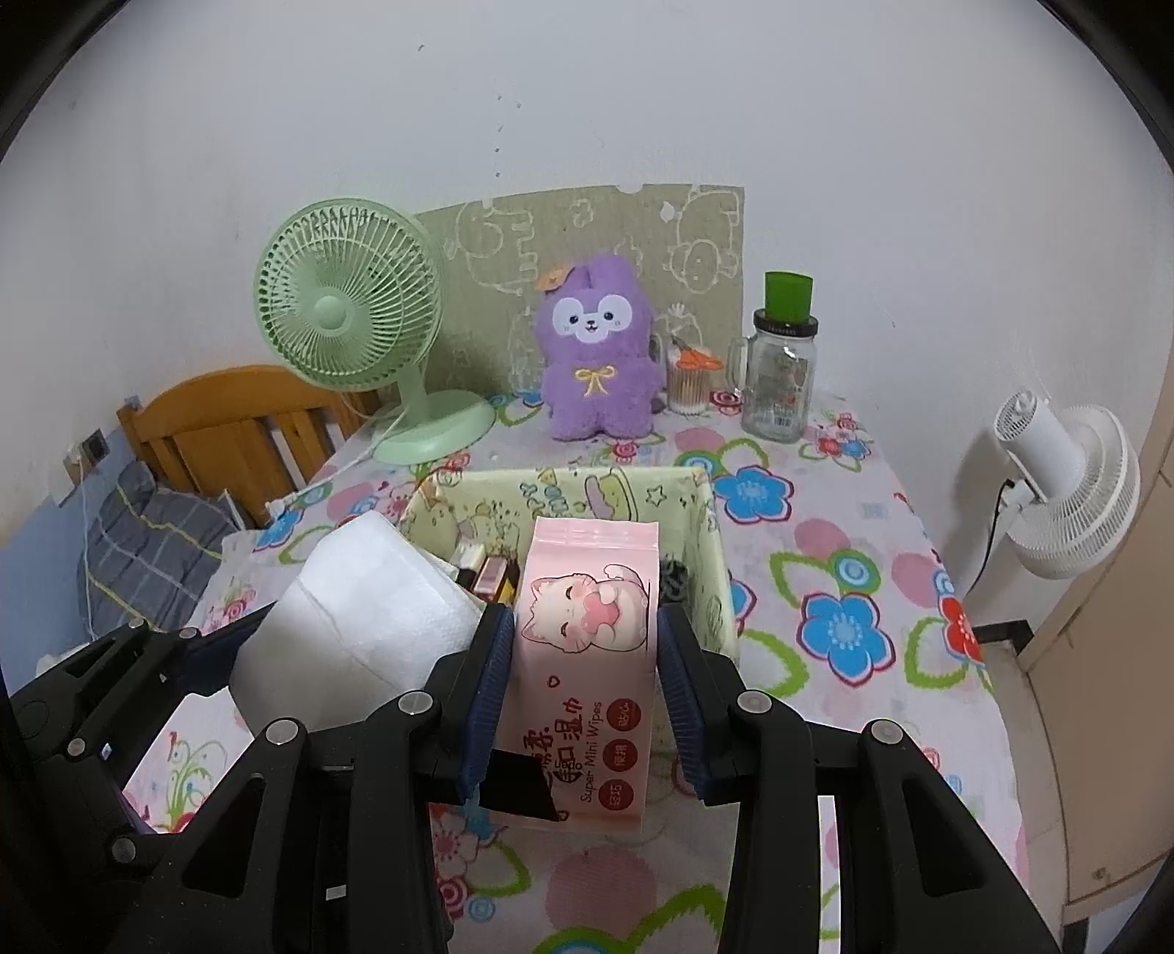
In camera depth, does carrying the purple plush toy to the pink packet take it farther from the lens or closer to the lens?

closer

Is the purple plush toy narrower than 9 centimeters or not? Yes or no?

No

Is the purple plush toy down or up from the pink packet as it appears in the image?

up

